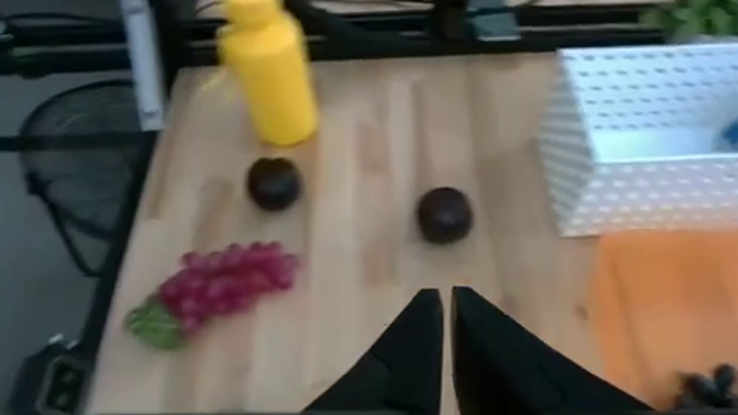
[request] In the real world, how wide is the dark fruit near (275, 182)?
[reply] approx. 0.054 m
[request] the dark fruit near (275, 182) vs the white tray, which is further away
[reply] the dark fruit
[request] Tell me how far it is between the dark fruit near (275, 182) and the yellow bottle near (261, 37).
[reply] approx. 0.137 m
